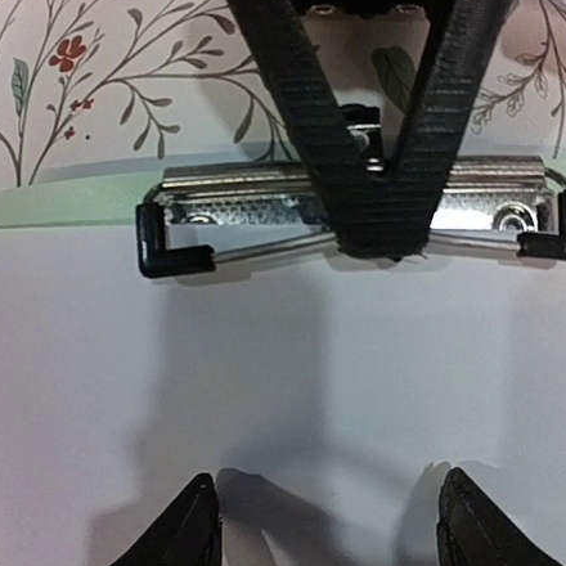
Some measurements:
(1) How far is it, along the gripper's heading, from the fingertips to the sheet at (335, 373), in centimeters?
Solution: 2.0 cm
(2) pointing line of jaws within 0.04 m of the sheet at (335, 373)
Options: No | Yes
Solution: Yes
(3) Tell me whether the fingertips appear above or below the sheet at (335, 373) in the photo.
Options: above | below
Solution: below
